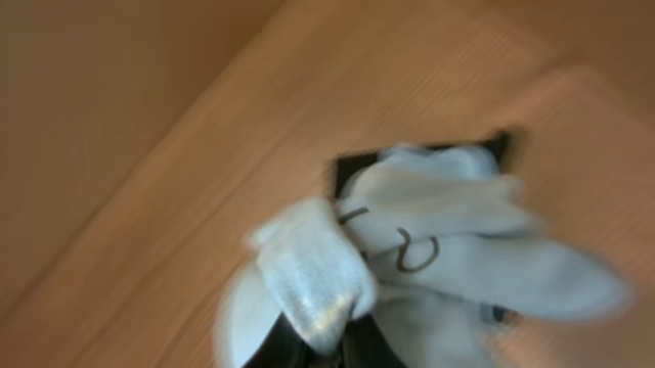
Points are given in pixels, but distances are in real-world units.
**Can you measure the point at (66,96) to the point at (106,328)?**
About 37.0 cm apart.

**Which is the more faraway one, the point at (29,76) or the point at (243,194)?**
My answer is the point at (243,194).

**Find the distance between the point at (243,194) and the point at (271,128).**
It comes to 11.4 cm.

**Is the point at (251,171) more distant from the camera than 120 cm? (Y/N)**
N

